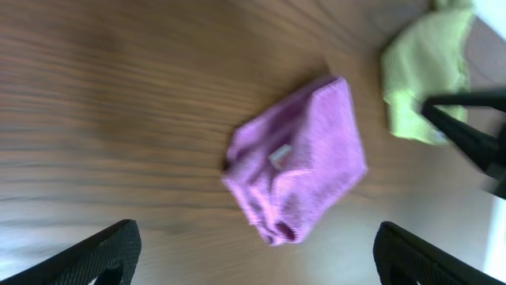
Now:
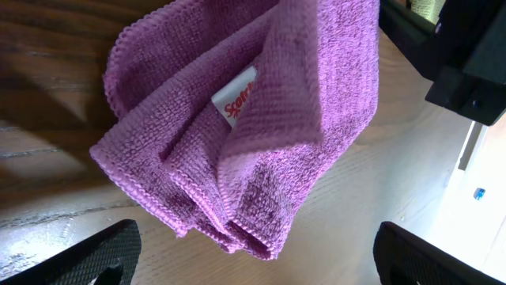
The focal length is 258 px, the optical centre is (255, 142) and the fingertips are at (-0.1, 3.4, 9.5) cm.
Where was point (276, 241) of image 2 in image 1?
[300, 230]
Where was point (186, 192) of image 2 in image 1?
[257, 199]
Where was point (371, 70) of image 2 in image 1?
[354, 146]
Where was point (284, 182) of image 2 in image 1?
[304, 203]
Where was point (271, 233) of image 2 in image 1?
[297, 225]
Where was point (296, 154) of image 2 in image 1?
[311, 190]
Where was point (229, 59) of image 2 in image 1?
[277, 142]
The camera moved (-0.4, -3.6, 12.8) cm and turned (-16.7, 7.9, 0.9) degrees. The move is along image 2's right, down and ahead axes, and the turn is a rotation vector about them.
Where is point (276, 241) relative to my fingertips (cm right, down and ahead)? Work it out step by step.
In image 1: (300, 230)
Lens distortion: small
With the camera's turn undone = (300, 230) rotated by (16.7, -7.9, -0.9) degrees = (263, 150)
Shift in y = 150 - 241 = -91 px
Pixels from centre = 150 - 142 = 8 px
Depth = (focal length × move down - pixels from centre × move ahead) / shift = (258 × (-3.6) - 8 × 12.8) / (-91) = (-928.8 - 102.4) / (-91) = -1031.2 / (-91) = 11.3 cm
Right of the camera = (x - centre x) × depth / focal length = (276 - 255) × 11.3 / 258 = 0.9 cm
Down from the camera = (y - centre y) × depth / focal length = (241 - 142) × 11.3 / 258 = 4.3 cm
Offset = (right, down, depth) - fingertips = (0.9, 4.3, 11.3) - (-0.1, 3.4, 9.5) = (1.0, 0.9, 1.8) cm
Between the fingers? maybe
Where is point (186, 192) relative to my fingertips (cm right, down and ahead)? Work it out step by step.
In image 1: (257, 199)
Lens distortion: small
With the camera's turn undone = (257, 199) rotated by (16.7, -7.9, -0.9) degrees = (222, 123)
Shift in y = 123 - 192 = -69 px
Pixels from centre = 123 - 142 = -19 px
Depth = (focal length × move down - pixels from centre × move ahead) / shift = (258 × (-3.6) - (-19) × 12.8) / (-69) = (-928.8 - (-243.2)) / (-69) = -685.6 / (-69) = 9.9 cm
Right of the camera = (x - centre x) × depth / focal length = (186 - 255) × 9.9 / 258 = -2.6 cm
Down from the camera = (y - centre y) × depth / focal length = (192 - 142) × 9.9 / 258 = 1.9 cm
Offset = (right, down, depth) - fingertips = (-2.6, 1.9, 9.9) - (-0.1, 3.4, 9.5) = (-2.5, -1.5, 0.4) cm
Between the fingers? maybe
